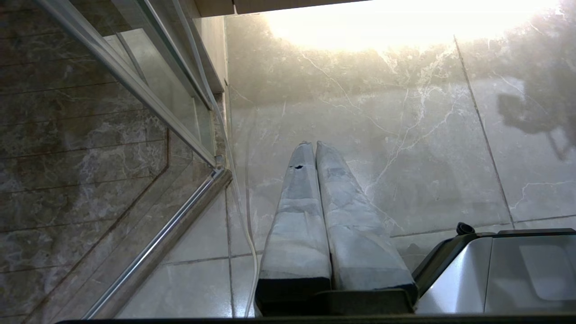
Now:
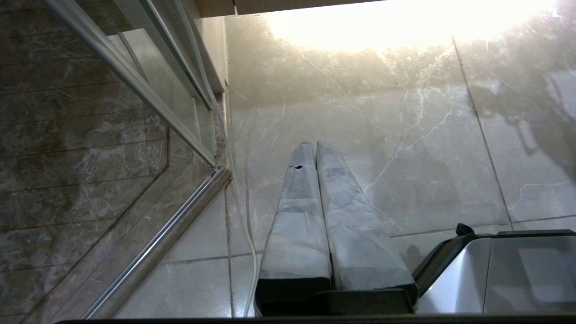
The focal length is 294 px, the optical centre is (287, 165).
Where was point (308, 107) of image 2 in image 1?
[308, 107]
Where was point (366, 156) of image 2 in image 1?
[367, 156]
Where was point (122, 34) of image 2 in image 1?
[120, 34]
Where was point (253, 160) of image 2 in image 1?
[253, 160]
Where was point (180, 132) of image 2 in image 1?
[179, 132]
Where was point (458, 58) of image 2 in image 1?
[460, 57]
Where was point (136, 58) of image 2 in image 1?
[135, 59]
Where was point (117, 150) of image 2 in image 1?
[117, 150]
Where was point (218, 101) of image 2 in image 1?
[218, 101]
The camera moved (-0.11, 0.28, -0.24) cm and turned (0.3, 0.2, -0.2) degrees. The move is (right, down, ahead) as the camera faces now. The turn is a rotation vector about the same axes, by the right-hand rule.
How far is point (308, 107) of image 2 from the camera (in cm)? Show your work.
Same point in image 1: (308, 107)
Lens distortion: small
Corrected for the turn = (308, 107) rotated by (-0.3, -0.2, 0.2) degrees = (307, 109)
Disparity in y = 109 - 107 = 2 px, too small to triangulate
Depth by eye ~ 63.8 cm
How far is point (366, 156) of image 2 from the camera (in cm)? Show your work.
Same point in image 1: (367, 156)
Lens distortion: small
Corrected for the turn = (367, 156) rotated by (-0.3, -0.2, 0.2) degrees = (366, 158)
Disparity in y = 158 - 156 = 2 px, too small to triangulate
Depth by eye ~ 60.7 cm
